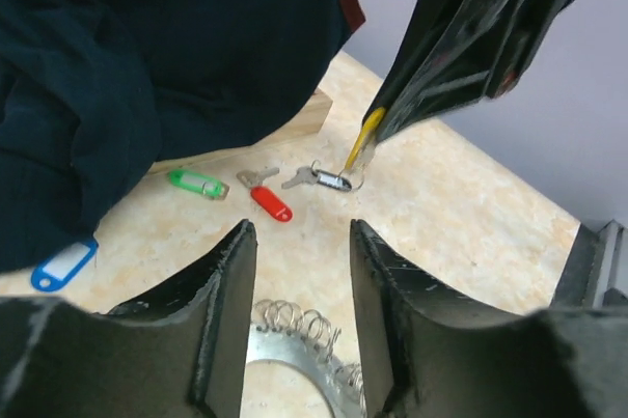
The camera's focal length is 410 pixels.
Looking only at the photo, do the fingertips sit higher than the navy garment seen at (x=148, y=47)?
no
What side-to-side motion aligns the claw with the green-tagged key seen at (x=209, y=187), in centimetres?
left: 8.7 cm
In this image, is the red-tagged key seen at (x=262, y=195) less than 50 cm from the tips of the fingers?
yes
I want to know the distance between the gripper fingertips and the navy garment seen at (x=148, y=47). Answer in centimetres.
26.6 cm
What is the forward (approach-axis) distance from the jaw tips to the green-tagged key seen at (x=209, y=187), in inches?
6.0 in
